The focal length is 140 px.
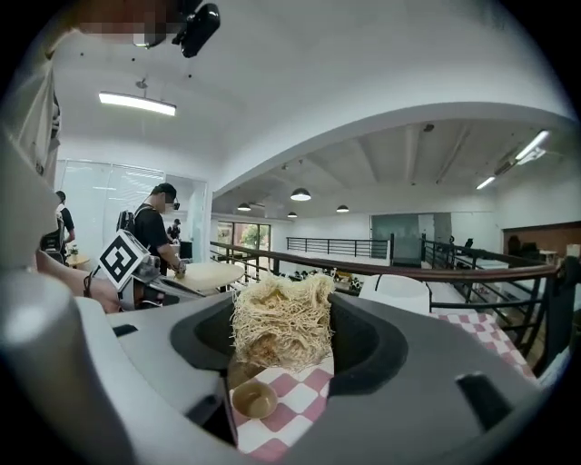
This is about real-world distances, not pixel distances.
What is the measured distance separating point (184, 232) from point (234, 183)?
102.57 inches

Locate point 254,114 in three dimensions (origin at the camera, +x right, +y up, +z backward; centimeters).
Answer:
(-60.8, 204.9, -203.9)

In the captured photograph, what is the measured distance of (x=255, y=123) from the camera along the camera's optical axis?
1.993 metres

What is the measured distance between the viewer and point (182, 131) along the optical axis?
85.66 inches

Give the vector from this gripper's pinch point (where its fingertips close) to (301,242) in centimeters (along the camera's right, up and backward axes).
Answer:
(79.3, -82.0, -774.7)

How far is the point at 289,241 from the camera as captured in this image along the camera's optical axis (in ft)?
26.994

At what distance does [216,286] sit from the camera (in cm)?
108.8

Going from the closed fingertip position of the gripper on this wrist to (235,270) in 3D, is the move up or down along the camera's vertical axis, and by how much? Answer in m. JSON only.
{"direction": "down", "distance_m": 0.469}

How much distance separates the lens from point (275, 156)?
1.592 m

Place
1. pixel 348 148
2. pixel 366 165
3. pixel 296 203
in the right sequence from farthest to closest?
pixel 296 203
pixel 366 165
pixel 348 148

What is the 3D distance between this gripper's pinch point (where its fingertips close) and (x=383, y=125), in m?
1.482

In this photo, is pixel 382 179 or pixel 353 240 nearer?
pixel 382 179

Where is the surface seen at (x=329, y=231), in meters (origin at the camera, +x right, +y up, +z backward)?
(2.244, -0.176, -7.187)

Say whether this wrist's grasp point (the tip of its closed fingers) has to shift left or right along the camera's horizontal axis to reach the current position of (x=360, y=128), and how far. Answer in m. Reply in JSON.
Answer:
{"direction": "right", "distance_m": 0.656}

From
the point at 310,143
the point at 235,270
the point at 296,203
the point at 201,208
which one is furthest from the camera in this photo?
the point at 296,203

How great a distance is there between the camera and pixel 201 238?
9.062ft

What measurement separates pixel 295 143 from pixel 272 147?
0.395 metres

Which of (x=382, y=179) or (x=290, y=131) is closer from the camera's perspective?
(x=290, y=131)

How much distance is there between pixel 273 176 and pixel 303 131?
4021mm

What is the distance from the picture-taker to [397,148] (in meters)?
3.003

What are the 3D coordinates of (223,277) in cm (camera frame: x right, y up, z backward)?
(-67.2, -51.8, -130.9)

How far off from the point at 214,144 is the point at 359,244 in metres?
6.965

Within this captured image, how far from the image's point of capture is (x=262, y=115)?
1864 mm

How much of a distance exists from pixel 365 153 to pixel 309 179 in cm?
240.0

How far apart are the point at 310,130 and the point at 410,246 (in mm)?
6614

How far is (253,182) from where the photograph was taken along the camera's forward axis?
5.593 meters

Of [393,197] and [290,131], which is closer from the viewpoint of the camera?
[290,131]
